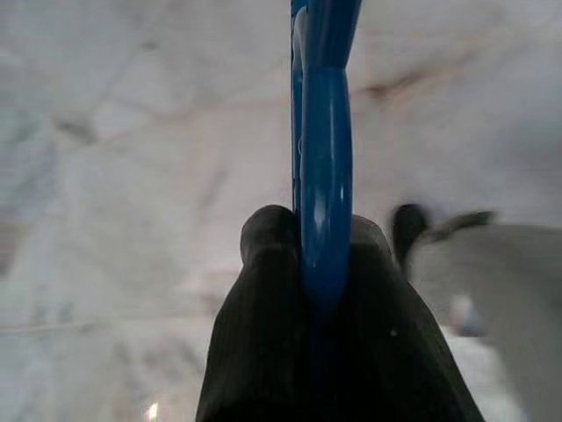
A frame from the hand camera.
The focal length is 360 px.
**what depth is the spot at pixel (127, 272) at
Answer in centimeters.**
Approximately 77.3 cm.

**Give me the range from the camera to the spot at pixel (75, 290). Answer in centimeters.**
Approximately 80.0 cm.

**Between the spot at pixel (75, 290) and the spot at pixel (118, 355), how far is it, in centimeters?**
Approximately 17.6 cm.

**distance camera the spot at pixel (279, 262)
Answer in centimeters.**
Approximately 6.7 cm.

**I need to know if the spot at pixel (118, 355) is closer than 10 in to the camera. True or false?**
False.

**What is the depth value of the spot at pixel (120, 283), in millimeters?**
Approximately 777 mm.

